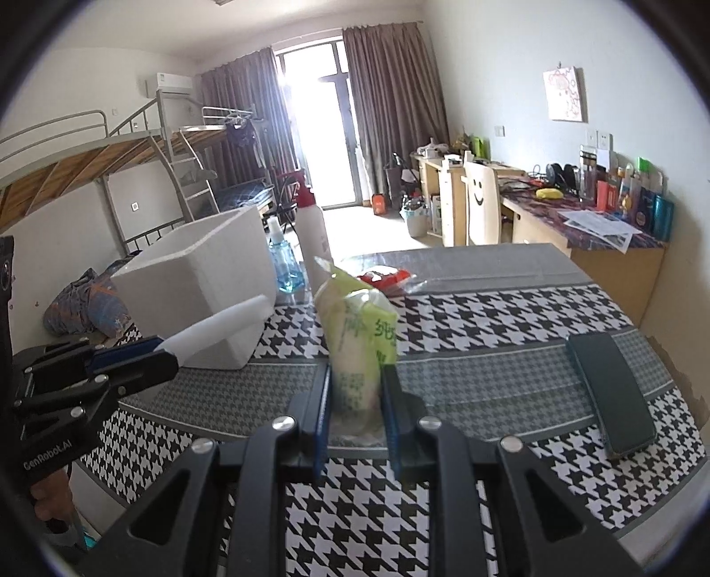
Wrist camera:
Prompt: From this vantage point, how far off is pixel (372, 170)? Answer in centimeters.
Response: 293

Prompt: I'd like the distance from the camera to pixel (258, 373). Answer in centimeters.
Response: 26

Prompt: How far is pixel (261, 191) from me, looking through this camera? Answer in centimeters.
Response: 277

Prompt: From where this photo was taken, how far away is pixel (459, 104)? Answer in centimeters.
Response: 198

